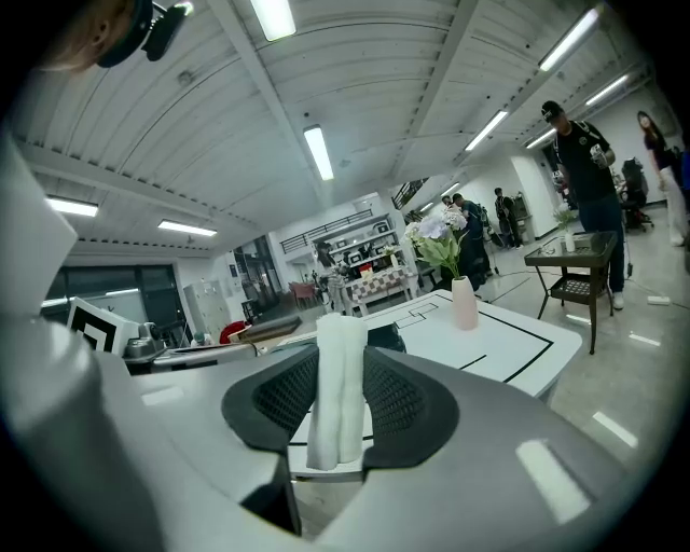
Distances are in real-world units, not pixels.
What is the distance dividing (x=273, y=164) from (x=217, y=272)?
3810 millimetres

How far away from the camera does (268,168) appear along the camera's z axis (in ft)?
7.156

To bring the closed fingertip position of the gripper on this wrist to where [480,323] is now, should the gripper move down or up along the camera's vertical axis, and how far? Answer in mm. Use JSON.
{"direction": "down", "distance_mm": 79}

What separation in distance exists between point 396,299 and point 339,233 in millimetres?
1879

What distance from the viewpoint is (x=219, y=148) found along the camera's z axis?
1.399 meters

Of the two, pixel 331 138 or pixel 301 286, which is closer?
pixel 331 138

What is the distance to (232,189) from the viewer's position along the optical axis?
7.402ft

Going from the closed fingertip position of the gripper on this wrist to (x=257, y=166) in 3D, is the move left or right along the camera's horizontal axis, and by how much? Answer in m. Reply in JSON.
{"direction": "left", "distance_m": 1.291}

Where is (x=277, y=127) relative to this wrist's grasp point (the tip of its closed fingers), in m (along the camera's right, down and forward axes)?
(-0.791, -1.778, 1.402)

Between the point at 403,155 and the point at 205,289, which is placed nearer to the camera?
the point at 403,155

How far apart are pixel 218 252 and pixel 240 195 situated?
2.595 m

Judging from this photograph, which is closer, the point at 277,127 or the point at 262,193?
the point at 277,127

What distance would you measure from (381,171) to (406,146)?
3.345 feet

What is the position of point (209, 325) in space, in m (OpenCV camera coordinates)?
(-3.187, 1.299, 3.122)

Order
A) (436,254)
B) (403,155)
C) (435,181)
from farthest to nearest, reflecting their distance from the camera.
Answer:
1. (435,181)
2. (403,155)
3. (436,254)

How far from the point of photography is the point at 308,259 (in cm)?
468.2

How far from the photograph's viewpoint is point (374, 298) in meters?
3.551

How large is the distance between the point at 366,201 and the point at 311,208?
1.658m

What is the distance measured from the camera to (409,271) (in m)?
2.035

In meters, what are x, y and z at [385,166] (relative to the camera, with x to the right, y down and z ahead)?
(0.946, -2.367, 3.281)

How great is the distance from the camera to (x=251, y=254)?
4.707m

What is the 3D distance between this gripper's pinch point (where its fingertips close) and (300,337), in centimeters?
69.3

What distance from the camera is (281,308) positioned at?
513.6 cm

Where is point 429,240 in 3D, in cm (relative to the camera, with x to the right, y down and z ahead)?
(19.2, -6.6, 33.7)

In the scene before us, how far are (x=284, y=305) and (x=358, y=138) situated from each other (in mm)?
4947

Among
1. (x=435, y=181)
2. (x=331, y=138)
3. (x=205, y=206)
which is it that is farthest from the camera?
(x=435, y=181)

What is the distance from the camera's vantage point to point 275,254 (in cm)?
447.1
